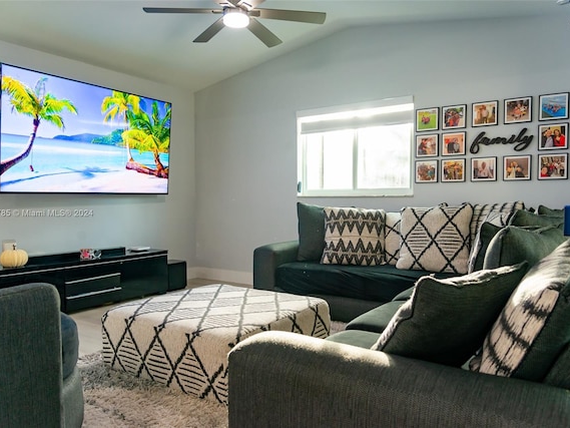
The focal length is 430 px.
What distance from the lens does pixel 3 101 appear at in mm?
3407

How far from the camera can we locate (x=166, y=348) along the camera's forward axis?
6.91 ft

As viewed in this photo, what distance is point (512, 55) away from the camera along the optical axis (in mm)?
3588

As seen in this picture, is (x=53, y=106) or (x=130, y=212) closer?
(x=53, y=106)

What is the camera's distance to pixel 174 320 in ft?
7.19

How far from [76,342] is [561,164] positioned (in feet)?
11.8

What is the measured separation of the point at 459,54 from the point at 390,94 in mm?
690

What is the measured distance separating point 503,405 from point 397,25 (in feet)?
13.2

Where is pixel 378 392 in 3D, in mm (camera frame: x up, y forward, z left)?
(-374, 897, -195)

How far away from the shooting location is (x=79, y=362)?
8.29 ft

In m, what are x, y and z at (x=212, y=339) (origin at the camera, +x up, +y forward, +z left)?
(-0.58, 1.97, 0.33)

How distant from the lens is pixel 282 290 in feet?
11.6

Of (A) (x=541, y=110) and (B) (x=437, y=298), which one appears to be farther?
(A) (x=541, y=110)

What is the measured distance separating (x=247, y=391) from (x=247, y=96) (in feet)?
14.7

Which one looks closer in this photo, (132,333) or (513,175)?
(132,333)

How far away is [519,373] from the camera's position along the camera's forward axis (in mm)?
866

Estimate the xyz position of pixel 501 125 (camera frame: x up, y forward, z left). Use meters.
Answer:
(0.75, 3.65, -1.85)

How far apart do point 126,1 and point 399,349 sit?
3.51 metres

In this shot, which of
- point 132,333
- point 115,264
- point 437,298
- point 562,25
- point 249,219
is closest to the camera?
point 437,298

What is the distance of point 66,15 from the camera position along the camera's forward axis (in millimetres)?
3459

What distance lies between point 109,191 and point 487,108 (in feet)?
12.0

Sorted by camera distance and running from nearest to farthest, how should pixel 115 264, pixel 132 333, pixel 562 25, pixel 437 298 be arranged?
pixel 437 298 < pixel 132 333 < pixel 562 25 < pixel 115 264

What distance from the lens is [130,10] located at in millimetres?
3556
